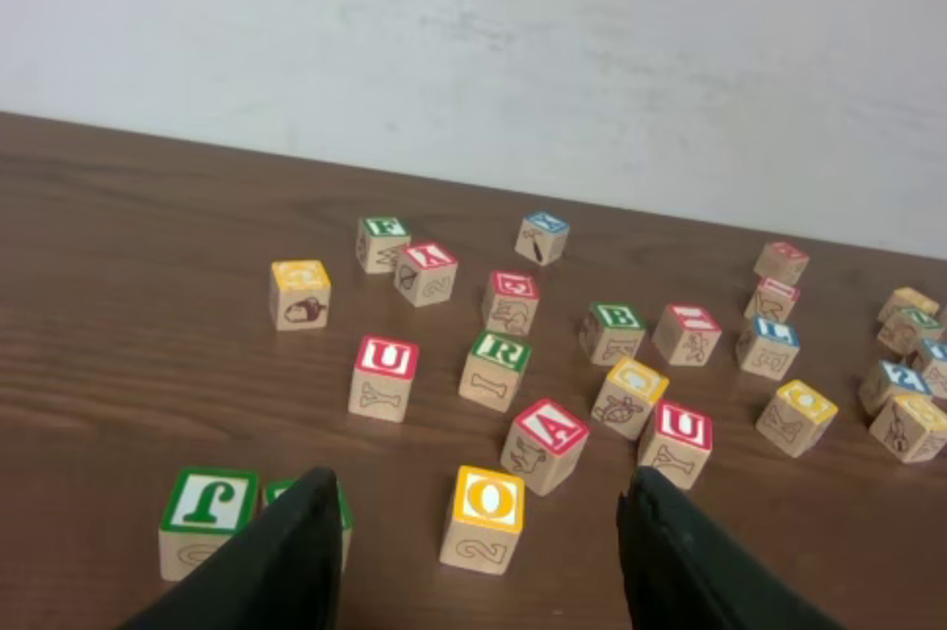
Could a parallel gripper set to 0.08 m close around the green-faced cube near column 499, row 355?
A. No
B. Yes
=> B.
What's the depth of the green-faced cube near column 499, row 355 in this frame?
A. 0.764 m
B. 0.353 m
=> B.
